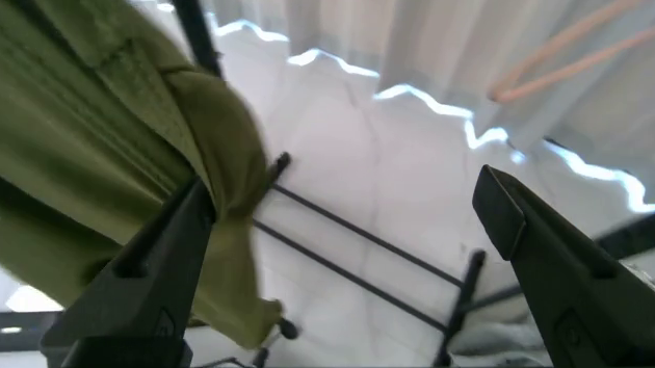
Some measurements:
closer to camera (the point at (632, 48) vs the point at (442, 193)) ... the point at (632, 48)
the point at (328, 63) z-depth ... 140.8 cm
depth at the point at (604, 37) ... 83.0 cm
camera range to the point at (601, 174) ... 115.3 cm
camera depth of the point at (548, 54) ... 88.7 cm
true distance the point at (601, 174) to the point at (604, 37) ... 52.6 cm
measured depth of the point at (643, 231) ... 38.5 cm
